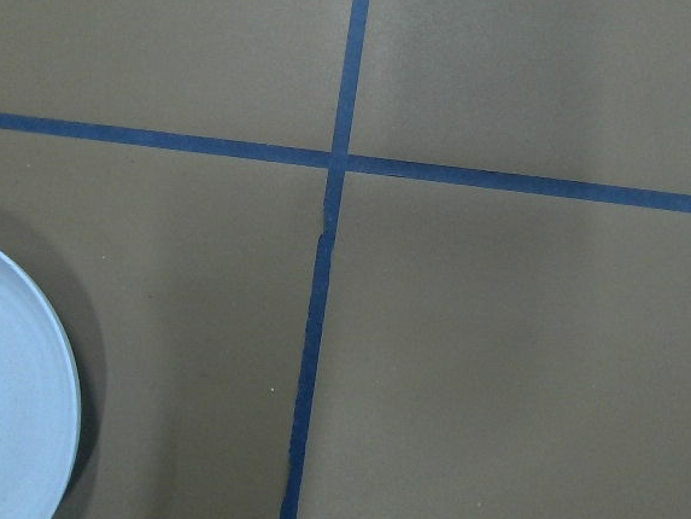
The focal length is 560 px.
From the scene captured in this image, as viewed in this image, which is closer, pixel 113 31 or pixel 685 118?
pixel 685 118

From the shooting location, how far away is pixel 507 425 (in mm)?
329

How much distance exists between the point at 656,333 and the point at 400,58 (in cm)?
22.1

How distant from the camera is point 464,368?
33.1cm

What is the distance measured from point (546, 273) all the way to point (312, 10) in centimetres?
21.3

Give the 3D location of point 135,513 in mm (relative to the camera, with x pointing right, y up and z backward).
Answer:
(-128, -155, -343)

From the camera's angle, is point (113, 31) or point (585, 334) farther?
point (113, 31)

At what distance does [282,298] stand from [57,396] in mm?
150

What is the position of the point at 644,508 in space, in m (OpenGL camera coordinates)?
(0.173, -0.144, -0.323)

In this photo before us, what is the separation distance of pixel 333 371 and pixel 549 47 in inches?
9.15

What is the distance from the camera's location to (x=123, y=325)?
0.34 metres

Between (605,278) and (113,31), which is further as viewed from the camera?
(113,31)

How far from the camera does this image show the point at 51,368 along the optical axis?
342 millimetres

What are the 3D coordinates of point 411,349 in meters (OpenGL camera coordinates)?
(0.040, -0.054, -0.334)

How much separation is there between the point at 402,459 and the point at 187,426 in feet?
0.43

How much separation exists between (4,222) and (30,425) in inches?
5.01

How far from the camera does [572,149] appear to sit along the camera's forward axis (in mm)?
329

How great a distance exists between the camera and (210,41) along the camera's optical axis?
344 mm

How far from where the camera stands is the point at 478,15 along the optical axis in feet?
1.09

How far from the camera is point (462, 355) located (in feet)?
1.09

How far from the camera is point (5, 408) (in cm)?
34.5
